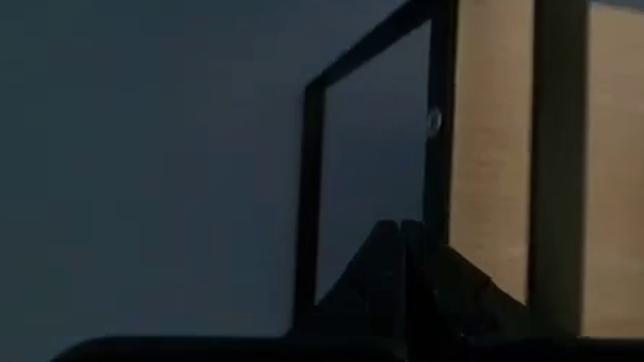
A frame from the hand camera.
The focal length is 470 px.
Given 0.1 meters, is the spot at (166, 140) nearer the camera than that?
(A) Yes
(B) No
(B) No
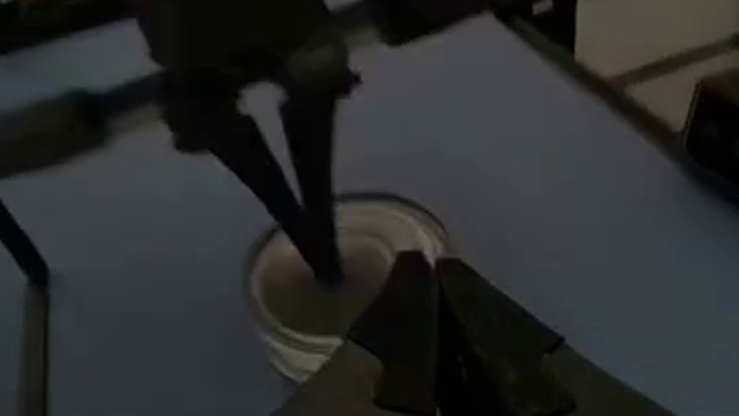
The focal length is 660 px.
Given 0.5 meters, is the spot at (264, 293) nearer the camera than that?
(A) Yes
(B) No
(A) Yes
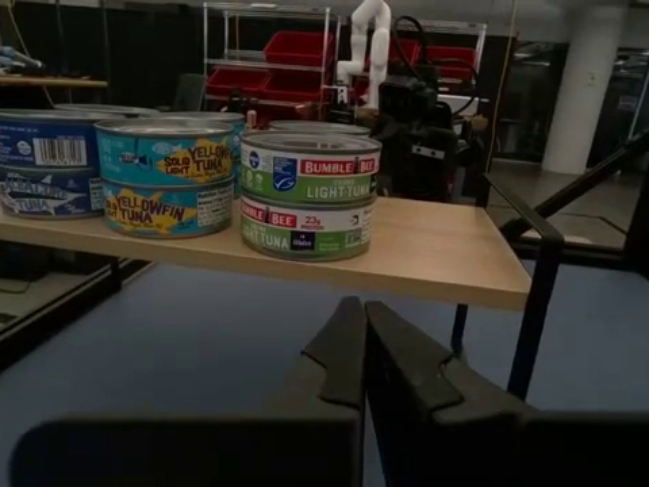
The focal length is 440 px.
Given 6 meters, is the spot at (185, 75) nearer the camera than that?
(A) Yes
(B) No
(A) Yes
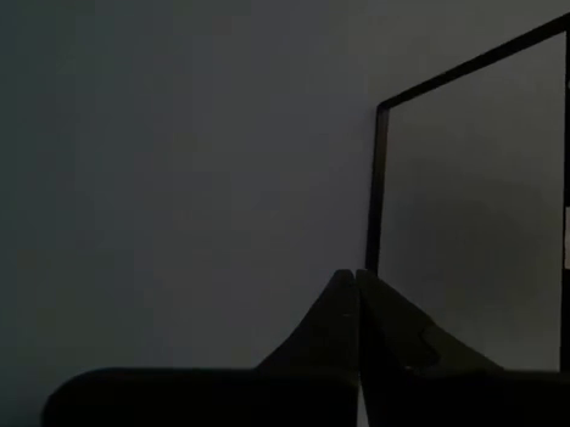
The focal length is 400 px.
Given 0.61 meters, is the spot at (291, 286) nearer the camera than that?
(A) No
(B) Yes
(B) Yes
